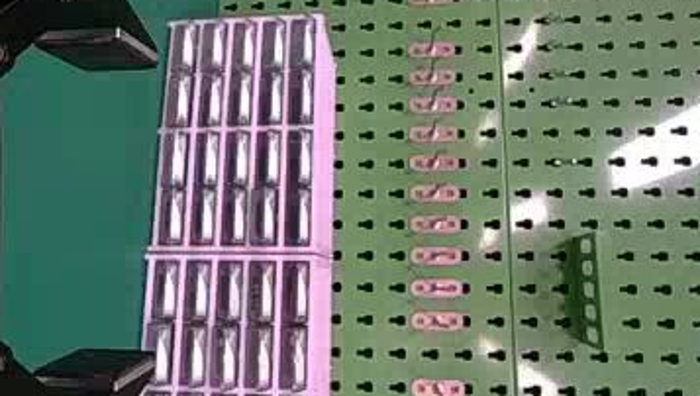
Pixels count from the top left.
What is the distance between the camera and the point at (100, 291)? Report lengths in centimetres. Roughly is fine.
46
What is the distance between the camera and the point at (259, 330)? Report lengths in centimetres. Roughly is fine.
51
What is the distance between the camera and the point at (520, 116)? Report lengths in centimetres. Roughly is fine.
69
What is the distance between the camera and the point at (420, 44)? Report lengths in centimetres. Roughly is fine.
73
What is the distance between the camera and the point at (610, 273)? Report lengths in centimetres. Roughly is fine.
57
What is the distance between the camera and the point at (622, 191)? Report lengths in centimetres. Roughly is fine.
66
